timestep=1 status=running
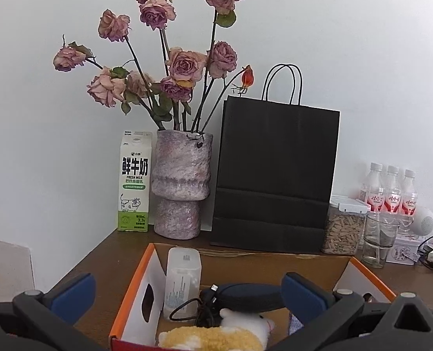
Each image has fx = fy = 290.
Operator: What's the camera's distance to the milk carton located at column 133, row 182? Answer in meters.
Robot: Roughly 0.651 m
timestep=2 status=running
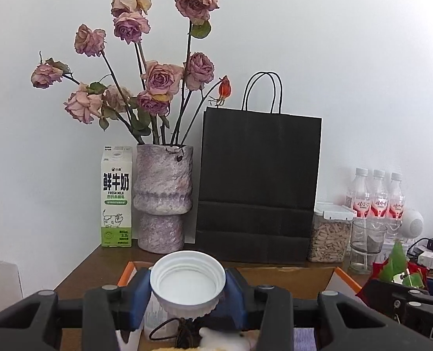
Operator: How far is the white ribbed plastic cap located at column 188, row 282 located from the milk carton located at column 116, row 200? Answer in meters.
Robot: Roughly 0.546 m
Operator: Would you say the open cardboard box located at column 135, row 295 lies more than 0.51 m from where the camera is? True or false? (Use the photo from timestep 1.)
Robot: False
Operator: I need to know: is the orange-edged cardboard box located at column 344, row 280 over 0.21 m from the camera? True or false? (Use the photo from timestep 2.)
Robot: True
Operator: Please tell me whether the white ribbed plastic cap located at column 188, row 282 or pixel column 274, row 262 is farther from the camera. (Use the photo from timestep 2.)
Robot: Pixel column 274, row 262
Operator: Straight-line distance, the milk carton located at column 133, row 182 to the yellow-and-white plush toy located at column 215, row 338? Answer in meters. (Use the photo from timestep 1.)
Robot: Roughly 0.472 m
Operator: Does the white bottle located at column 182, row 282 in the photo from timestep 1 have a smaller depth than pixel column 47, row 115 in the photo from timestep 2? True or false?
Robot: True
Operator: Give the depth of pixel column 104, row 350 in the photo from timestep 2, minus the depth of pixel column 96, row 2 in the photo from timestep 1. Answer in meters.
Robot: -0.630 m
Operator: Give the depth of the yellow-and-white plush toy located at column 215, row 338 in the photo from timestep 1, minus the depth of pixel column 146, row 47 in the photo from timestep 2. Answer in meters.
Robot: -0.452 m
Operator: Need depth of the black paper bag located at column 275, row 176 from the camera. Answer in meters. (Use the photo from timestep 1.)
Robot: Roughly 0.629 m
